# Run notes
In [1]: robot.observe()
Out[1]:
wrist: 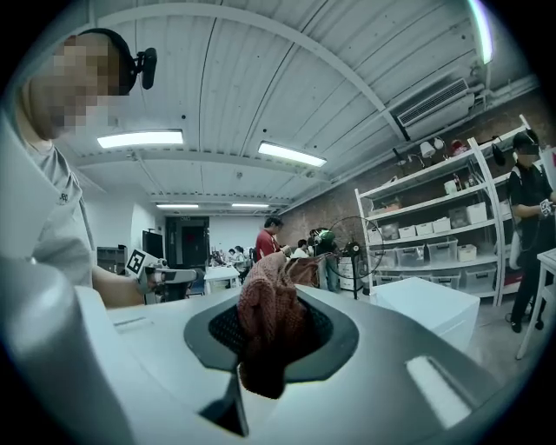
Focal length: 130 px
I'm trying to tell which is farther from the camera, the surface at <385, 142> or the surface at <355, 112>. the surface at <385, 142>
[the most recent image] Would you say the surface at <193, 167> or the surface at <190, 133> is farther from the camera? the surface at <193, 167>
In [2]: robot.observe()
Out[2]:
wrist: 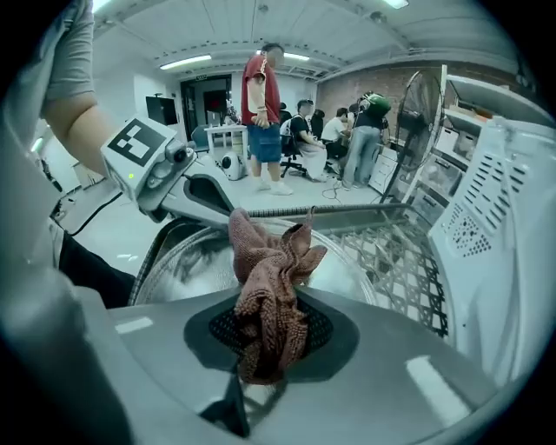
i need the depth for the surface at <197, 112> 4.01 m
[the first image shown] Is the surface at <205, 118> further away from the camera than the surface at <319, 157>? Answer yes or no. no
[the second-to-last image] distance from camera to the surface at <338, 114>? 1.49 m
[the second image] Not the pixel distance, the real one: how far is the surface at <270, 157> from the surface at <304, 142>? 0.78 m
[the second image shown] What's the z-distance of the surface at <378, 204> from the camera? 0.27 m
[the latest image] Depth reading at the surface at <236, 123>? 2.40 m
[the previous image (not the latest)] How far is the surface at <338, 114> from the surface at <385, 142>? 1.44 m
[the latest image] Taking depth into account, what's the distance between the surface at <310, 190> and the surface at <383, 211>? 1.60 m
